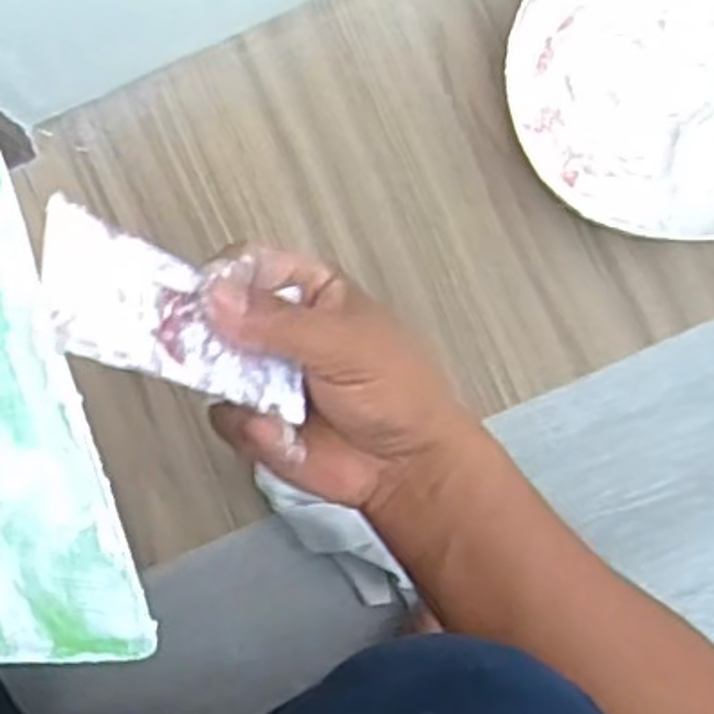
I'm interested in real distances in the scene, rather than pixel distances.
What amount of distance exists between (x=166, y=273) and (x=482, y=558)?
0.566ft

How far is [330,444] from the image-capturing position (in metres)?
0.411

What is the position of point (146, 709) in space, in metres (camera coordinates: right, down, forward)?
(-0.130, 0.217, 0.637)

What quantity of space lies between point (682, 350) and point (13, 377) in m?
0.447

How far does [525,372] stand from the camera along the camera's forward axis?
0.660m

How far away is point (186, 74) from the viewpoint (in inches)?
26.19

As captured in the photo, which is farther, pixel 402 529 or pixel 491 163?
pixel 491 163

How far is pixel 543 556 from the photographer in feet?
1.366

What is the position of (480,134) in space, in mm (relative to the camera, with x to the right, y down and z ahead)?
(81, -145, 661)

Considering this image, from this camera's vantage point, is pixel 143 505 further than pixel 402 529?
Yes

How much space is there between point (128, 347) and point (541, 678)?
0.164 metres

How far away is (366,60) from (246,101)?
0.083 m

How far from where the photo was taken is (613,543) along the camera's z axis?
0.654 metres

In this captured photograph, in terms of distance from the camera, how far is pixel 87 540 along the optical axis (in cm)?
33.1

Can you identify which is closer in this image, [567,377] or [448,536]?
[448,536]

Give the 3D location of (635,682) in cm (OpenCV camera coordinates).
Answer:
(10.8, 12.6, 40.2)

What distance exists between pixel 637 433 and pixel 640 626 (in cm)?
25.6

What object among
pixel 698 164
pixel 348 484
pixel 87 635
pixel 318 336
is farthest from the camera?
pixel 698 164

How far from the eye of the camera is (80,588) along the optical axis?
1.097 ft

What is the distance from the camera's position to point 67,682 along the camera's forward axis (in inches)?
25.20

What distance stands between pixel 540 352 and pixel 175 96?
0.953 feet

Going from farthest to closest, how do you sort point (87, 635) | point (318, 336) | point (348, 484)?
point (348, 484) → point (318, 336) → point (87, 635)

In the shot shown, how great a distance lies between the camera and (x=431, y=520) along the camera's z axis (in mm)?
421
